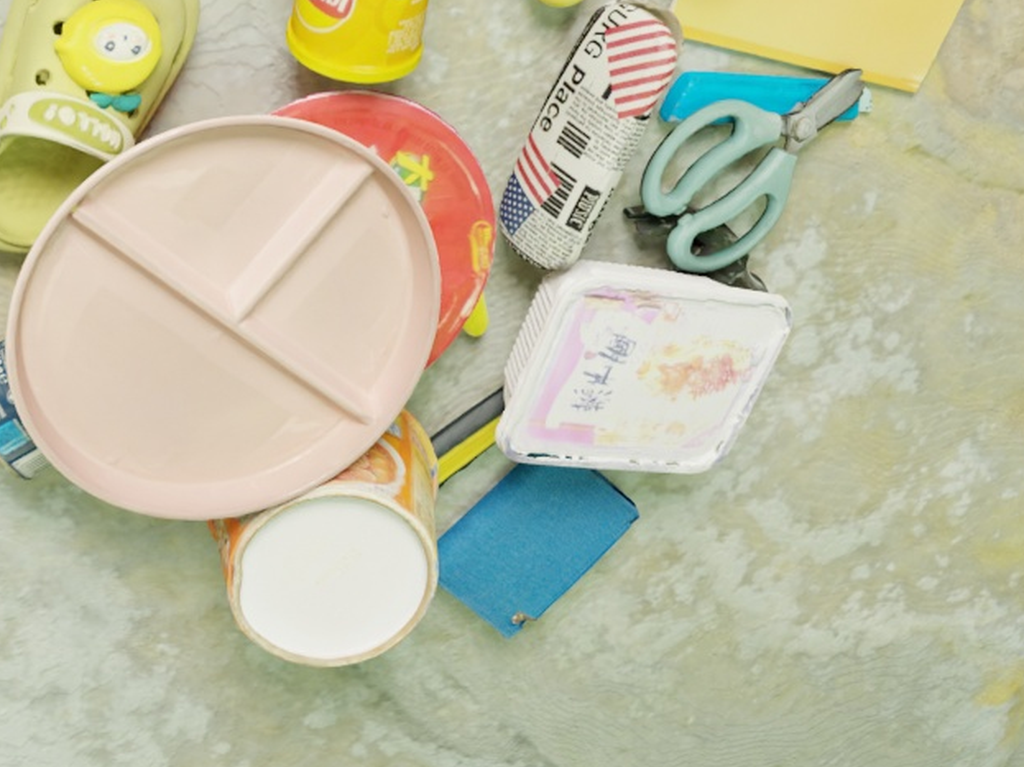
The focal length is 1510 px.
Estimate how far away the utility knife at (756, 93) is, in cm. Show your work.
Opposite edges: (665, 97), (869, 94)
Actual span parallel to the image plane ≈ 12.8 cm
Span in pixels = √((869 - 665)² + (97 - 94)²) = 204 px
Distance from the camera = focal length · actual span / span in pixels = 1510 · 12.8 / 204 = 94.7 cm
